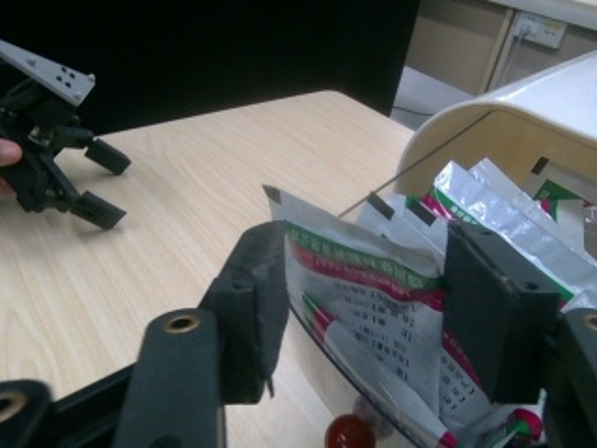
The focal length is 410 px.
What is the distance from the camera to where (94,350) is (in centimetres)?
28.6

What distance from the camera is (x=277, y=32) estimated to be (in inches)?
43.65

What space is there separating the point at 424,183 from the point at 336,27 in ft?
3.796

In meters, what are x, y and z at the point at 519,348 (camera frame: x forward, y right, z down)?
(0.067, 0.038, 0.021)

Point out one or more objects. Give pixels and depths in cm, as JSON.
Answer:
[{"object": "white domed bin", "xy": [577, 107], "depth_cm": 13.9}]

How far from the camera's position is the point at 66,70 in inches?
13.80

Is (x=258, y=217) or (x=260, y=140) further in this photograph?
(x=260, y=140)

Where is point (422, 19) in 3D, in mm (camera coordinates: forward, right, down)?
(1637, 514, -846)

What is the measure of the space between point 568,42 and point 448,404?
1560mm

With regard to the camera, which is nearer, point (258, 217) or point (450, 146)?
point (450, 146)

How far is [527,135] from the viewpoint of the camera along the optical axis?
7.76 inches

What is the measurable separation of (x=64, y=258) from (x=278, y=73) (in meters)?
0.964

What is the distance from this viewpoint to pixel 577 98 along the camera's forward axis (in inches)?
5.77

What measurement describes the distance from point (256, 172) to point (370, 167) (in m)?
0.141

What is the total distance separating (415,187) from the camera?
0.190 metres

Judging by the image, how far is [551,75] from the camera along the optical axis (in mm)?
169

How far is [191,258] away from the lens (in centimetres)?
36.0
